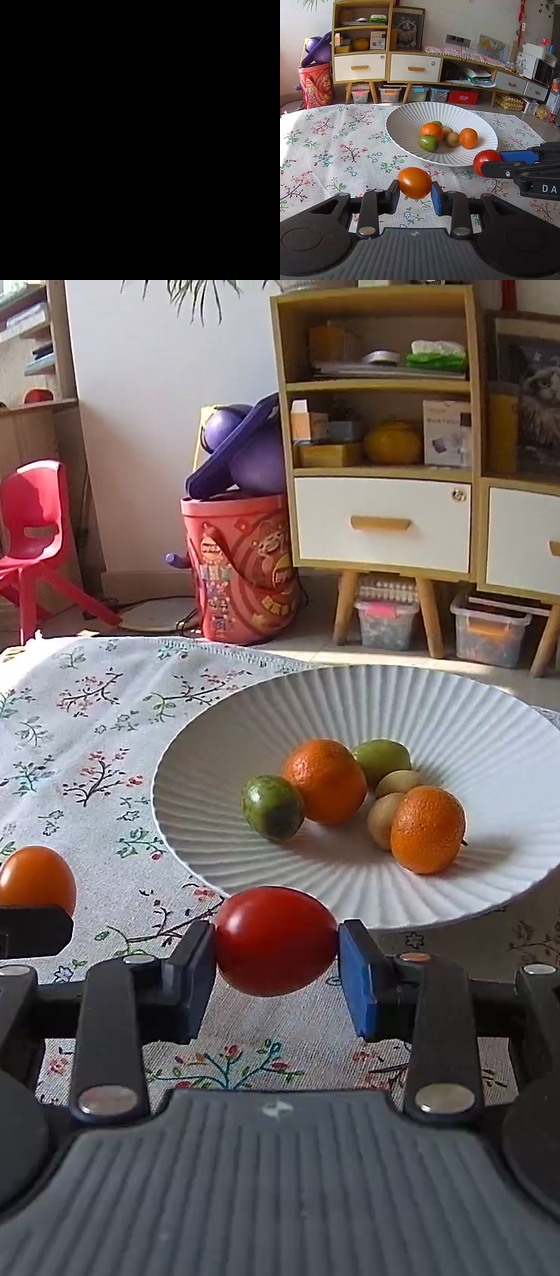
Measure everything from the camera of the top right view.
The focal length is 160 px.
Along the camera's viewing axis, the red bucket at pixel (316, 86) is 92 centimeters out.
Along the camera's viewing axis, the orange tomato at pixel (414, 182) is 14 centimeters out.
The distance between the lens and the red tomato at pixel (485, 159) is 17 centimeters.
Of the yellow-and-white cabinet at pixel (383, 65) and the flowered cloth at pixel (322, 151), the camera is closer to the flowered cloth.
Looking through the camera, the spot at pixel (353, 30) is about 85 centimeters away.
The straight-line distance between the orange tomato at pixel (414, 182) and the flowered cloth at pixel (322, 151) is 20 centimeters.
Seen from the camera, the spot at pixel (509, 25) lies at a depth of 117 centimeters.
The spot at pixel (376, 55) is more remote from the camera than the white ribbed plate at pixel (402, 125) by 63 centimeters.
